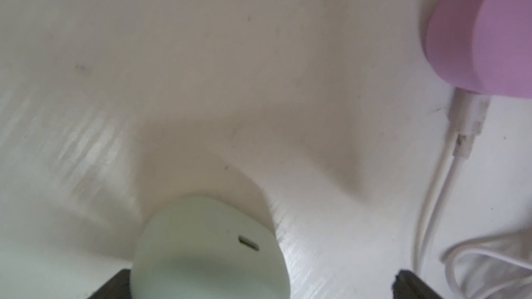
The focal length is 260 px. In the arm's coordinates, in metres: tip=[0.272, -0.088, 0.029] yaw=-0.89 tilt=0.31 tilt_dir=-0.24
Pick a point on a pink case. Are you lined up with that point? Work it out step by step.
Pink case: pixel (524, 28)
Where the gripper would land: (266, 283)
Error right in the image ≈ 0.082 m
Error up in the image ≈ 0.083 m
Image right, in the arm's axes = (cos(yaw), sin(yaw)) = (cos(-0.89), sin(-0.89)) = (0.629, -0.777)
Image up, in the arm's axes = (-sin(yaw), cos(yaw)) = (0.777, 0.629)
Move = error right · image right + error up · image up = 0.082 · (0.629, -0.777) + 0.083 · (0.777, 0.629) = (0.116, -0.012) m
New position = tip + move = (0.272, -0.088) + (0.116, -0.012) = (0.388, -0.100) m
Length of the move = √(0.116² + (-0.012)²) = 0.117 m
Lined up (within 0.02 m)? 0.117 ≥ 0.02, so no
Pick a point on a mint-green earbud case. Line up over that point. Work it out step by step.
Mint-green earbud case: pixel (208, 275)
Where the gripper would land: (266, 283)
Error right in the image ≈ -0.020 m
Error up in the image ≈ 0.015 m
Image right, in the arm's axes = (cos(yaw), sin(yaw)) = (cos(-0.89), sin(-0.89)) = (0.629, -0.777)
Image up, in the arm's axes = (-sin(yaw), cos(yaw)) = (0.777, 0.629)
Move = error right · image right + error up · image up = -0.020 · (0.629, -0.777) + 0.015 · (0.777, 0.629) = (-0.001, 0.025) m
New position = tip + move = (0.272, -0.088) + (-0.001, 0.025) = (0.271, -0.063) m
Length of the move = √((-0.001)² + 0.025²) = 0.025 m
Lined up before moving (within 0.02 m)? 0.025 ≥ 0.02, so no
